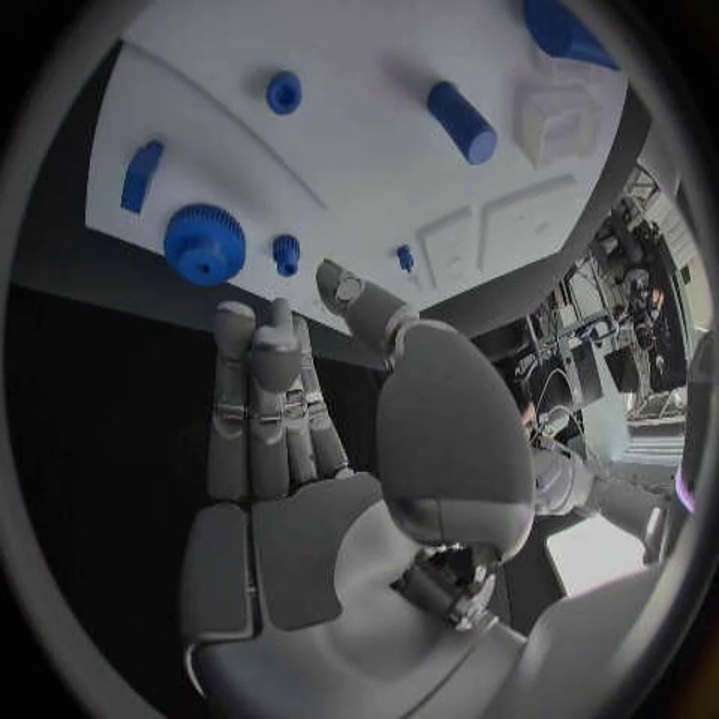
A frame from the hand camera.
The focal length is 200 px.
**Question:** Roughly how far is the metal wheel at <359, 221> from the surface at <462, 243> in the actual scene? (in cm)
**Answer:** I don't see any metal wheel in this image.

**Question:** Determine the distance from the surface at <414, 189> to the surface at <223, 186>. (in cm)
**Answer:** Around 12.6 cm, point to point.

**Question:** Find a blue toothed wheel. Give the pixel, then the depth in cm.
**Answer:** <202, 244>, 10.0 cm

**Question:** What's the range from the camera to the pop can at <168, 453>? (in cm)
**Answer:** I don't see a pop can.

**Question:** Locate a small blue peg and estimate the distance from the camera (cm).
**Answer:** <285, 252>, 13.5 cm

